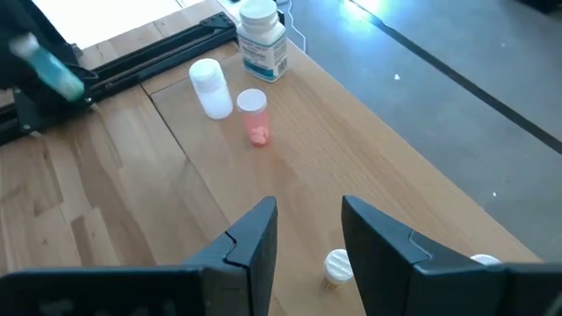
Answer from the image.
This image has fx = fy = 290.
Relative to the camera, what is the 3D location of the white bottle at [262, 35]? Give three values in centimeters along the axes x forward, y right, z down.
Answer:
(30.2, -2.7, -13.1)
